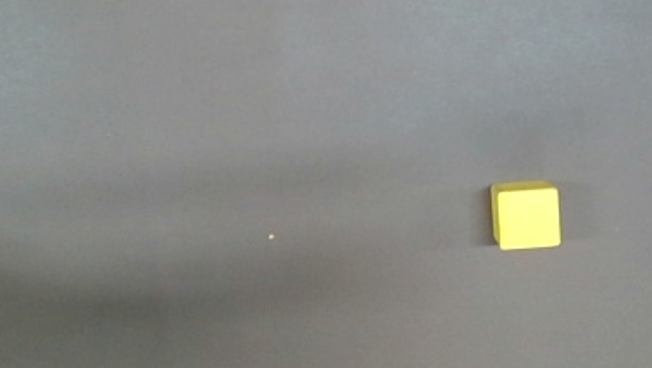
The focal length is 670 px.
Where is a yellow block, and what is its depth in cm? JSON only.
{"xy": [526, 204], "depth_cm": 54.8}
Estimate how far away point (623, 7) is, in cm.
57.0
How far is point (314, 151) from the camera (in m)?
0.59
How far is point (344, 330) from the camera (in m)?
0.61
